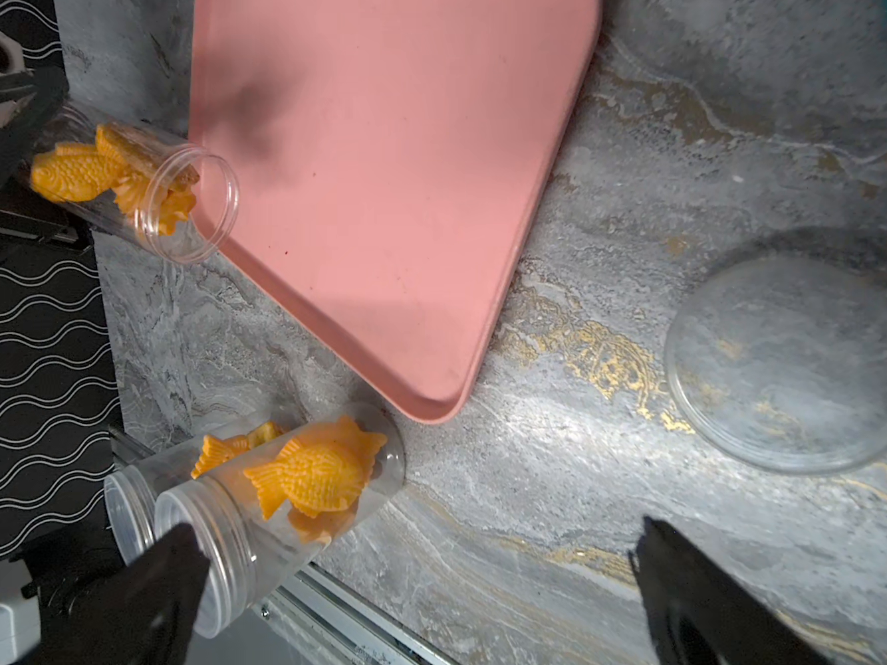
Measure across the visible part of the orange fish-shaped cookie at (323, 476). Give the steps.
True span ≈ 4.6 cm
Opposite edges: (296, 436), (346, 509)
Span in the image = √((346 − 296)² + (509 − 436)²) = 88 px
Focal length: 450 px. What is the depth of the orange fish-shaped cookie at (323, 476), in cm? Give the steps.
Depth = focal length × true span ÷ span in the image = 450 × 4.6 ÷ 88 = 23.5 cm
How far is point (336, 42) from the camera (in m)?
0.260
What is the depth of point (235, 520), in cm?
20.2
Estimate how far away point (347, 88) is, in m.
0.260
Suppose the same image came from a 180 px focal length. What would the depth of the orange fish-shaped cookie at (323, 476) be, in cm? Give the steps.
Depth = focal length × true span ÷ span in the image = 180 × 4.6 ÷ 88 = 9.4 cm
